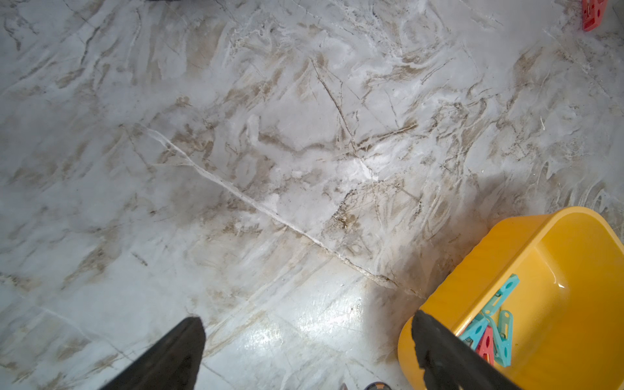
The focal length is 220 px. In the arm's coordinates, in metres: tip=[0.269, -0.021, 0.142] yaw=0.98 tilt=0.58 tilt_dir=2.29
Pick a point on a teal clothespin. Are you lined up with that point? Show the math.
Teal clothespin: at (471, 336)
Where the gripper would land: (288, 265)
Offset right in the image: about 0.197 m
Offset up in the image: about -0.077 m
Image right, in the arm's axes = (cos(yaw), sin(yaw)) = (cos(0.98), sin(0.98)) = (0.557, 0.830)
Image up, in the arm's axes = (-sin(yaw), cos(yaw)) = (-0.830, 0.557)
Move = offset right * image right + offset up * image up = 0.197 * (0.557, 0.830) + (-0.077) * (-0.830, 0.557) = (0.174, 0.121) m
Target = tip + move = (0.269, -0.021) + (0.174, 0.121) = (0.443, 0.100) m
Distance to move = sqrt(0.174^2 + 0.121^2) = 0.212 m
Lined up (within 0.02 m)? 0.212 >= 0.02, so no
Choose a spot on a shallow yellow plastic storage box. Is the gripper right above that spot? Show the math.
Shallow yellow plastic storage box: at (562, 249)
Where the gripper would land: (288, 265)
Offset right in the image: about 0.320 m
Offset up in the image: about 0.008 m
Image right, in the arm's axes = (cos(yaw), sin(yaw)) = (cos(0.98), sin(0.98)) = (0.557, 0.830)
Image up, in the arm's axes = (-sin(yaw), cos(yaw)) = (-0.830, 0.557)
Move = offset right * image right + offset up * image up = 0.320 * (0.557, 0.830) + 0.008 * (-0.830, 0.557) = (0.172, 0.270) m
Target = tip + move = (0.269, -0.021) + (0.172, 0.270) = (0.441, 0.249) m
Distance to move = sqrt(0.172^2 + 0.270^2) = 0.320 m
Lined up (within 0.02 m)? 0.320 >= 0.02, so no
